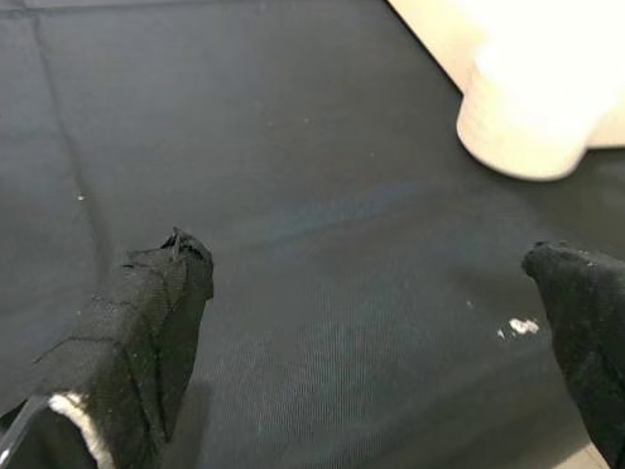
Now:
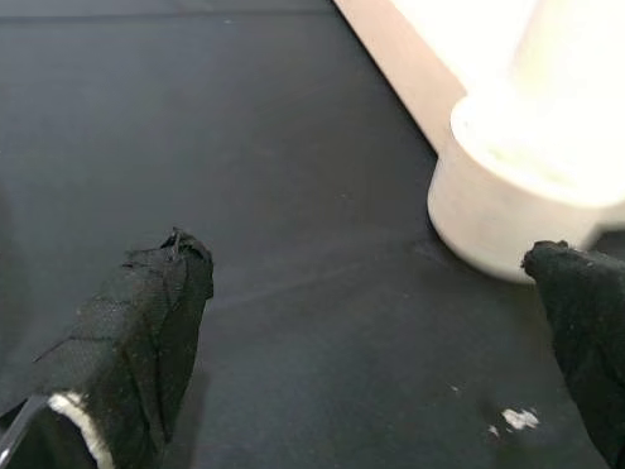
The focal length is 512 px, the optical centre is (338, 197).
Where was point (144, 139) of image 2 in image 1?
[199, 108]
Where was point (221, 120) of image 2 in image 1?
[265, 91]
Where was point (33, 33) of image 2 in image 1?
[94, 20]
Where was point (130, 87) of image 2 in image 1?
[183, 64]
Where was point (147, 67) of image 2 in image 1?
[195, 46]
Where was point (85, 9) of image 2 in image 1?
out of view
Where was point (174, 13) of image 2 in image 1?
out of view
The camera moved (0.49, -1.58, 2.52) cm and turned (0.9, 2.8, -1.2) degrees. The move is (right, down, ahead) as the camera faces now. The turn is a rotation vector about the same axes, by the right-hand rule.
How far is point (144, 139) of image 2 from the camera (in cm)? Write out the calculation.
Same point in image 1: (199, 108)
Lens distortion: small
With the camera's turn undone = (199, 108) rotated by (-0.9, -2.8, 1.2) degrees = (174, 112)
Parallax in x = 174 - 144 = 30 px
Pixels from centre = 174 - 338 = -164 px
Depth = (focal length · move right - pixels from centre · move ahead) / parallax = (512 · 0.49 - (-164) · 2.52) / 30 = (250.88 - (-413.28)) / 30 = 664.16 / 30 = 22.1 cm
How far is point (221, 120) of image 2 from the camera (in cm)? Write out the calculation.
Same point in image 1: (265, 91)
Lens distortion: small
With the camera's turn undone = (265, 91) rotated by (-0.9, -2.8, 1.2) degrees = (242, 97)
Parallax in y = 97 - 120 = -23 px
Pixels from centre = 97 - 197 = -100 px
Depth = (focal length · move down - pixels from centre · move ahead) / parallax = (512 · (-1.58) - (-100) · 2.52) / (-23) = (-808.96 - (-252)) / (-23) = -556.96 / (-23) = 24.2 cm
